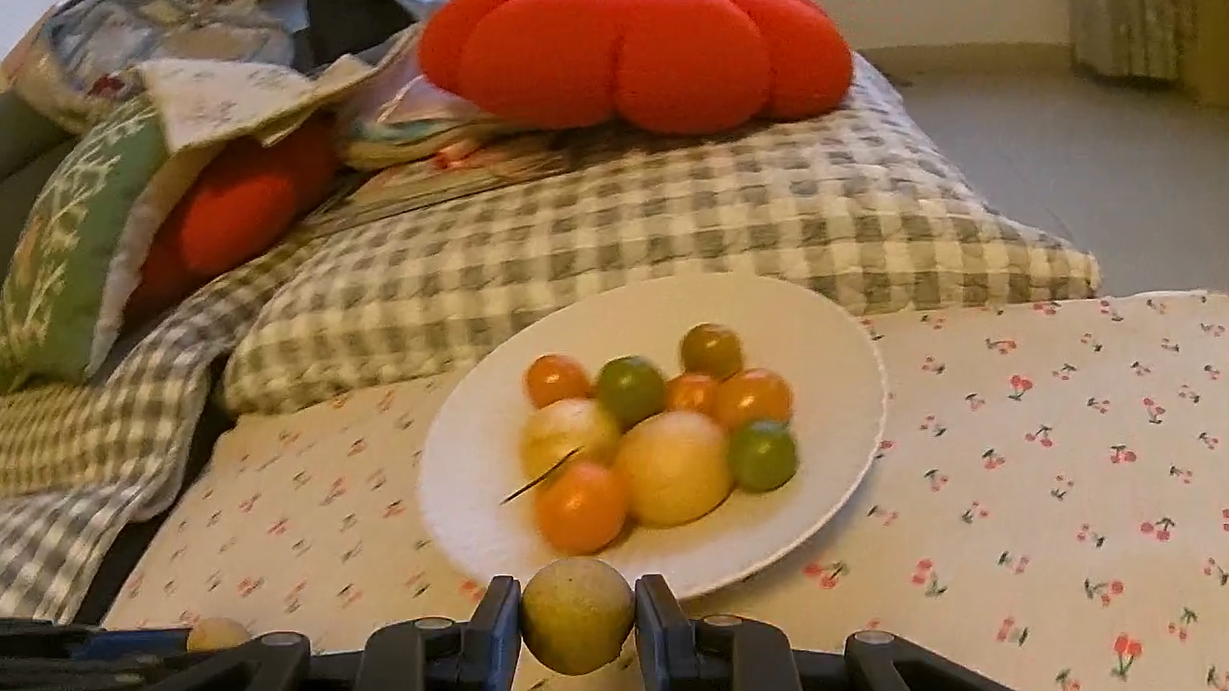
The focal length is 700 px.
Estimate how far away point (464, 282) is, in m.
0.433
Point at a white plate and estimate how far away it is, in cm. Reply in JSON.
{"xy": [791, 331], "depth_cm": 32.0}
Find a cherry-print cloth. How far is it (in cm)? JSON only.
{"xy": [1092, 503], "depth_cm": 23.6}
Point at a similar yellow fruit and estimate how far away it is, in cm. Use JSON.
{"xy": [563, 427], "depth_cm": 29.8}
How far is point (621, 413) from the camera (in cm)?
30.4
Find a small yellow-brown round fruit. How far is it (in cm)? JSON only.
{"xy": [672, 457], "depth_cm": 26.8}
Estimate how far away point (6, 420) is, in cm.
59.8
